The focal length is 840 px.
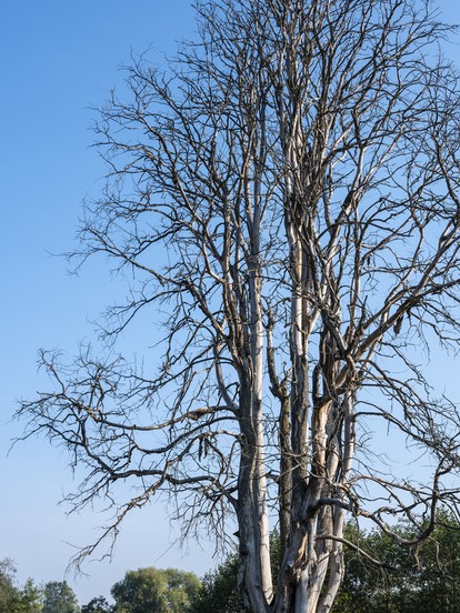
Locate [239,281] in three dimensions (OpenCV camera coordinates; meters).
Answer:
(0.20, -0.52, 17.44)

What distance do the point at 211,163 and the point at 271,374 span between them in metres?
4.59

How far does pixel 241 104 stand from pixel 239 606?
40.9ft

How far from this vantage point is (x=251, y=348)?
55.5 ft

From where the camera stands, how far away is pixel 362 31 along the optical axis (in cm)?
1651

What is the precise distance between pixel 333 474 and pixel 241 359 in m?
2.98

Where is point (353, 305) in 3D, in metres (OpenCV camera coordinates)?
(2.32, -0.01, 15.65)

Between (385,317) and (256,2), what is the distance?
716 centimetres

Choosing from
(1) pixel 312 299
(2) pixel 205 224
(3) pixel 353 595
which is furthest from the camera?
(3) pixel 353 595

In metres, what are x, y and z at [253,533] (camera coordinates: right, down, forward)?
(0.46, 4.32, 16.01)

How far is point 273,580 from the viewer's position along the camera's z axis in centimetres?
1774

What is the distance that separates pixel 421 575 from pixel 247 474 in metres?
6.16

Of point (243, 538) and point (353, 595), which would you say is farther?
point (353, 595)

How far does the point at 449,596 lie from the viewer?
19.0 meters

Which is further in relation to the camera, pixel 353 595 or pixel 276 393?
pixel 353 595

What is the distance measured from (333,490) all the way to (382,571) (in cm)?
168

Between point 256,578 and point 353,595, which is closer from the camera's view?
point 256,578

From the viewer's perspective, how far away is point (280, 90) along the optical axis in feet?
56.7

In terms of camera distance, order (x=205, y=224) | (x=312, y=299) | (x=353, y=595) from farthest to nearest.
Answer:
(x=353, y=595)
(x=205, y=224)
(x=312, y=299)

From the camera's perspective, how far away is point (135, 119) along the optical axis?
57.6 ft

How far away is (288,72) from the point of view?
1711 centimetres

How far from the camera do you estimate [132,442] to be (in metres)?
15.5

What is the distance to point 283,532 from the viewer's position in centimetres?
1617
